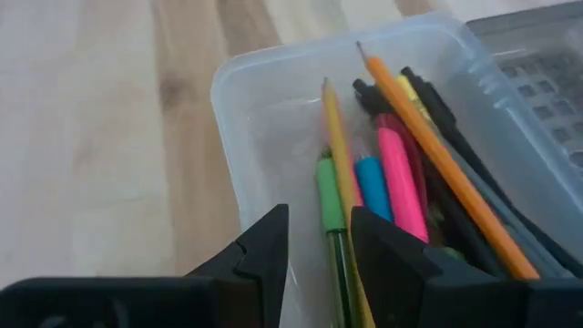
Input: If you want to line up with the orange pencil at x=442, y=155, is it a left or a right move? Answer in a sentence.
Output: The side of the gripper that the orange pencil at x=442, y=155 is on is the right.
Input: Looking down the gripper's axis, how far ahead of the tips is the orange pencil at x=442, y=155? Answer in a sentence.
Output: The approach-axis offset between the TCP and the orange pencil at x=442, y=155 is 0.036 m.
